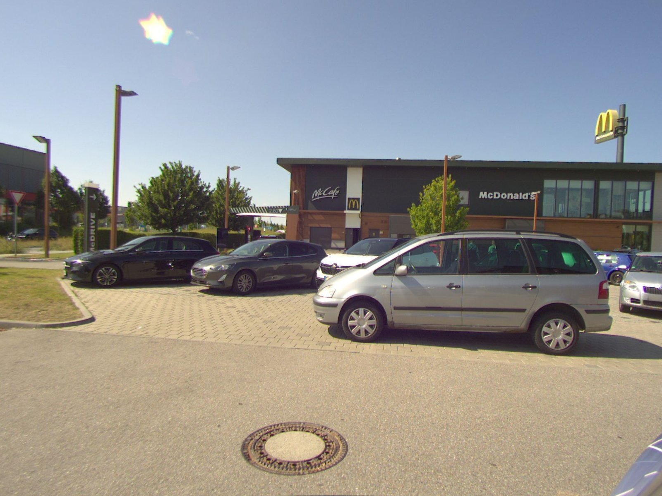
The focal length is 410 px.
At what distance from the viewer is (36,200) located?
55760 mm

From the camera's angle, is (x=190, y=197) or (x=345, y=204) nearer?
(x=190, y=197)

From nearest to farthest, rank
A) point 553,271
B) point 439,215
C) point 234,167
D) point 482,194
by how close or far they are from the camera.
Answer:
point 553,271
point 439,215
point 234,167
point 482,194

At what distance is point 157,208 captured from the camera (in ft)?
97.8

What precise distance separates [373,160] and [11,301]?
36629 mm

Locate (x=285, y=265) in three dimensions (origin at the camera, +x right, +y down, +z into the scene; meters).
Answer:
(-1.29, 0.47, 11.64)

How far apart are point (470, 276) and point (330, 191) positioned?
38.5m

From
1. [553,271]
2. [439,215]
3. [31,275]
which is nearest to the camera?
[553,271]

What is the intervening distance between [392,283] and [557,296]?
236 centimetres

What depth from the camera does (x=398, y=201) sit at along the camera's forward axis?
43.3 m

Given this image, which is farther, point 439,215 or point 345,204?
point 345,204

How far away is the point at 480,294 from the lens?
238 inches

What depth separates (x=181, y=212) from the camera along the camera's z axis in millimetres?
28522

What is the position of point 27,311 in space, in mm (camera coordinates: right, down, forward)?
(-5359, 1085, 7264)

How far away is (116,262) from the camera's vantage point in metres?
11.2

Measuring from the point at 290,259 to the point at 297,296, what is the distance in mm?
1321

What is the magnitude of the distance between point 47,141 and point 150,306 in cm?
1735

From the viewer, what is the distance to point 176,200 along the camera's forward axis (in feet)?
93.0

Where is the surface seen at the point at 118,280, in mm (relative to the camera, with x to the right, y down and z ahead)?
(-5849, 847, 11333)

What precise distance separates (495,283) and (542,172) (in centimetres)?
4082

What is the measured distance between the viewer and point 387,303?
6257 mm

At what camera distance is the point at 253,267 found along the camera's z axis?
10.8 meters

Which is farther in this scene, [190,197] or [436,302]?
[190,197]
